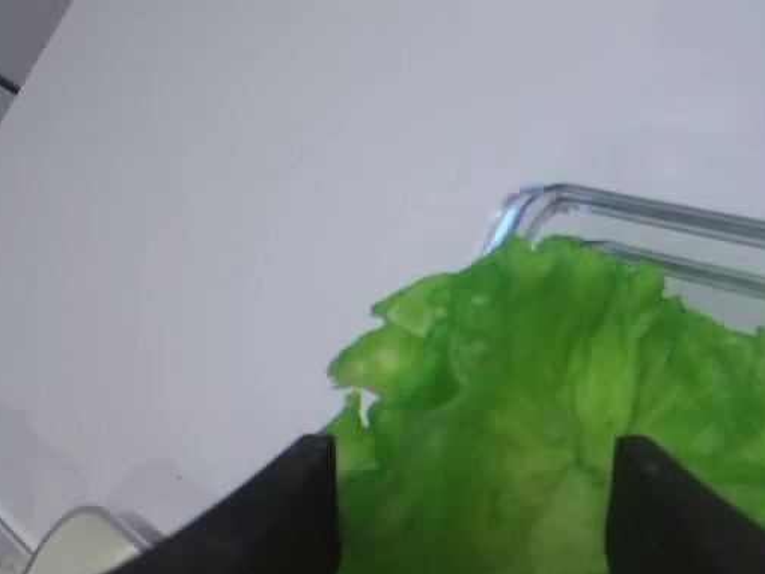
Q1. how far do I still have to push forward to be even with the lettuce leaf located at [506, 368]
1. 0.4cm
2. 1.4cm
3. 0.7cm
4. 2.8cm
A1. 4. 2.8cm

